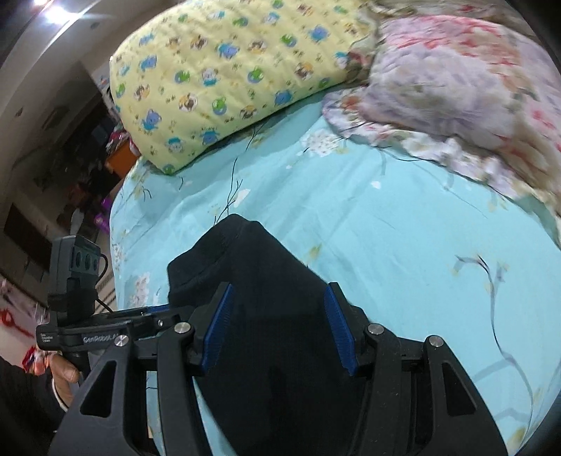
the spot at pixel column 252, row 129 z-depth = 14 in
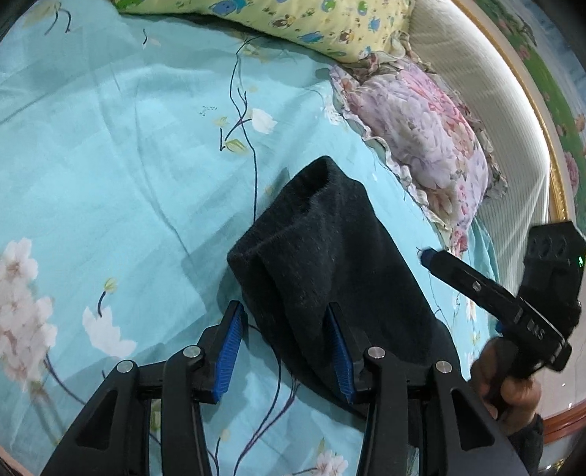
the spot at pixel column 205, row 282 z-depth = 4 in
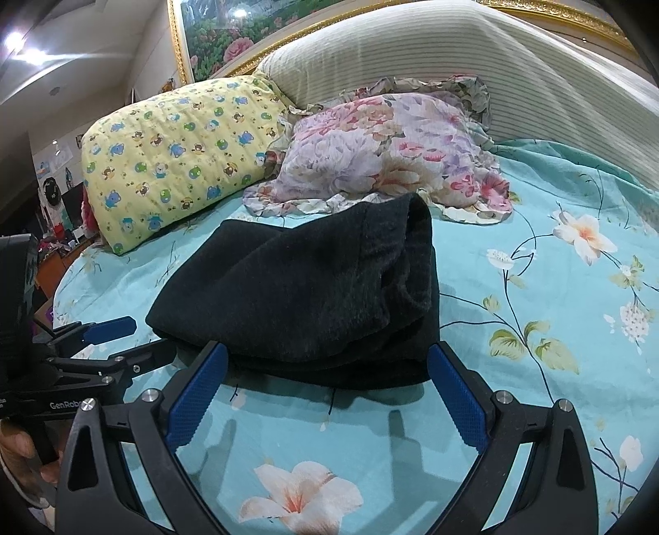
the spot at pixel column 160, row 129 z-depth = 15 in
